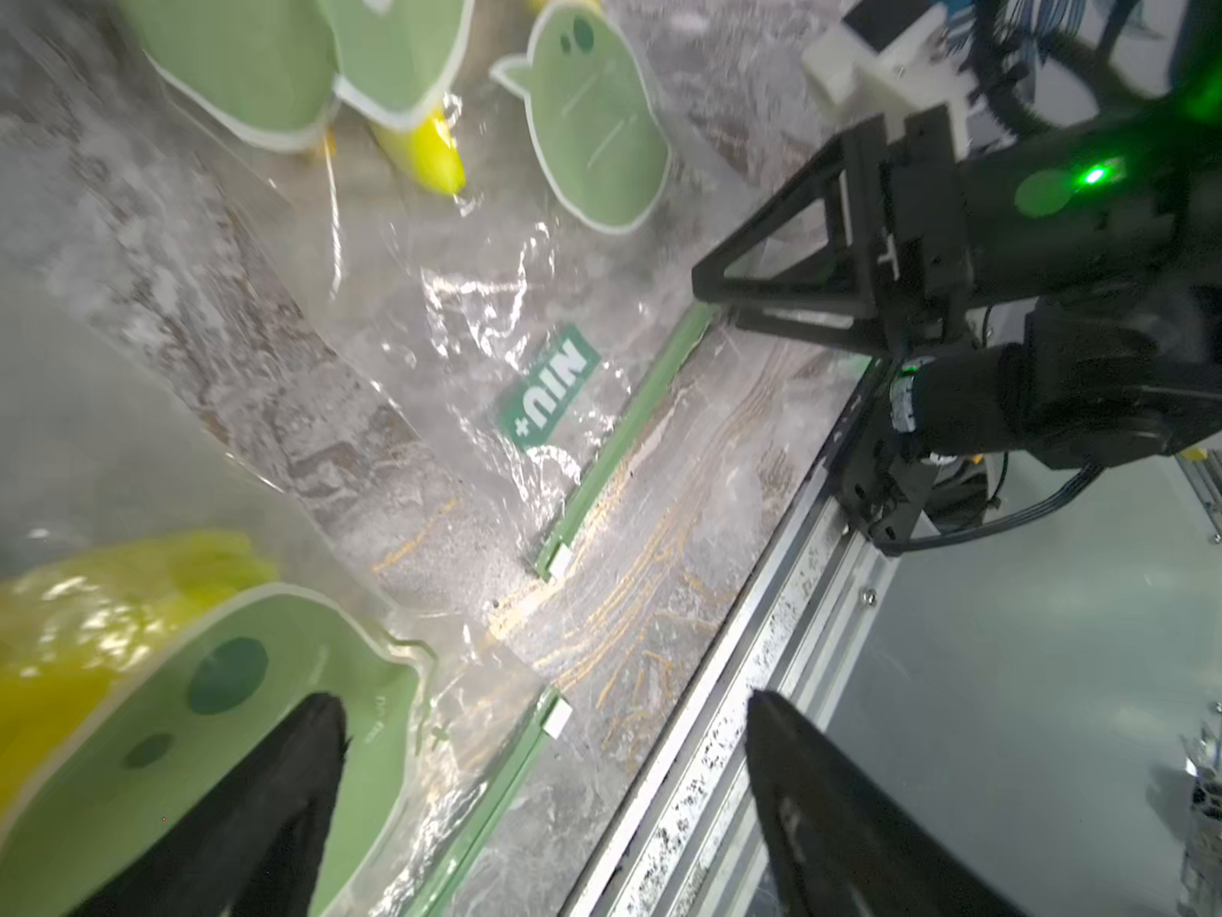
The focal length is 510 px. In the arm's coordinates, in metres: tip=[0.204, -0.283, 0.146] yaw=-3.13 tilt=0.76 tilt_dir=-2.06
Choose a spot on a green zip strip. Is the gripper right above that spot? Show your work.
Green zip strip: pixel (641, 406)
Spot straight below the gripper: (416, 619)
Gap right in the image ≈ 0.115 m
Gap up in the image ≈ 0.096 m
Image right, in the arm's axes = (cos(yaw), sin(yaw)) = (cos(-3.13), sin(-3.13)) = (-1.000, -0.012)
Image up, in the arm's axes = (-sin(yaw), cos(yaw)) = (0.012, -1.000)
Move = gap right * image right + gap up * image up = 0.115 * (-1.000, -0.012) + 0.096 * (0.012, -1.000) = (-0.114, -0.097) m
Goal = tip + move = (0.204, -0.283) + (-0.114, -0.097) = (0.090, -0.380) m
Length of the move = sqrt((-0.114)^2 + (-0.097)^2) = 0.150 m
Lined up (within 0.02 m)? 0.150 >= 0.02, so no
